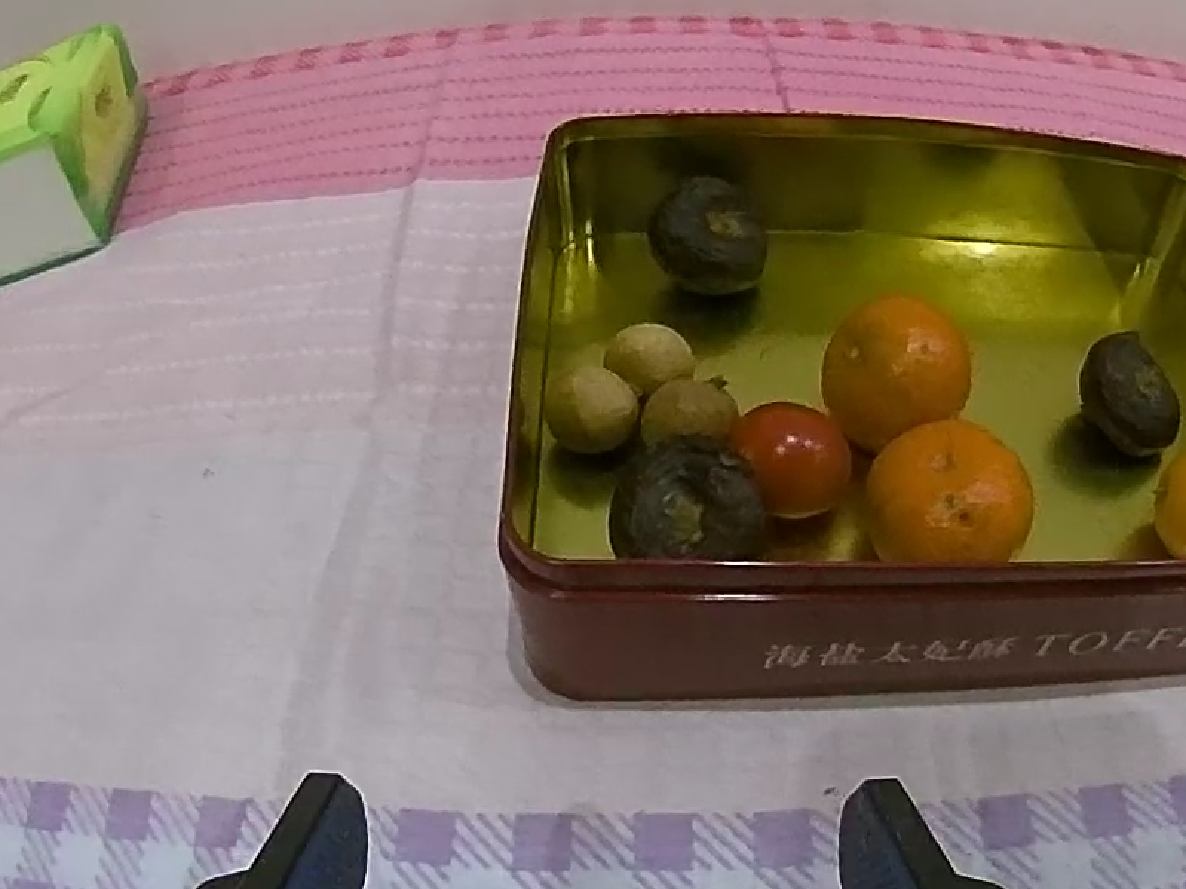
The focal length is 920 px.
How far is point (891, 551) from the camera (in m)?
0.203
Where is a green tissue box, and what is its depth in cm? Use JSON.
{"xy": [12, 193], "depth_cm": 30.3}
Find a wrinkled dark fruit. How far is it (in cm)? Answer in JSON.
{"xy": [687, 494], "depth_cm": 20.7}
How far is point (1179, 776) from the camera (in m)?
0.184
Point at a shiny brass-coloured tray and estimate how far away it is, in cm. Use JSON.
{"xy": [1051, 247], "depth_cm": 29.8}
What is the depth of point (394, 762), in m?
0.201
